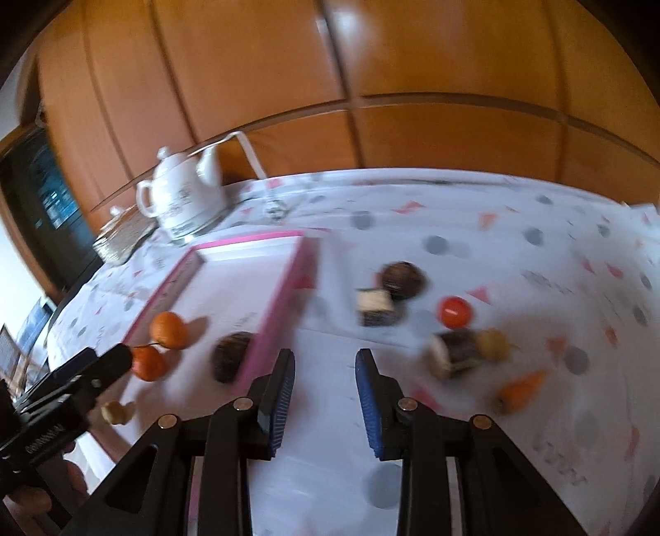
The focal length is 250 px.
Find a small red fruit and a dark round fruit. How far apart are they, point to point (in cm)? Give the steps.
Small red fruit: at (455, 311), depth ≈ 18.6 cm
Dark round fruit: at (402, 280), depth ≈ 22.2 cm
Offset in the image plane ≈ 4.4 cm
Depth offset = 22.2 - 18.6 = 3.6 cm
Total distance = sqrt(offset in the image plane^2 + depth offset^2) = sqrt(4.4^2 + 3.6^2) = 5.7 cm
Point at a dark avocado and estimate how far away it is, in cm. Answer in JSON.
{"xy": [230, 356], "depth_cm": 18.1}
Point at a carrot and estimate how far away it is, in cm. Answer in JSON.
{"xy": [520, 389], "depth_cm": 12.6}
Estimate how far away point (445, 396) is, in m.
0.154
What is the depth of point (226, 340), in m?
0.193
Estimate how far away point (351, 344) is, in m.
0.203
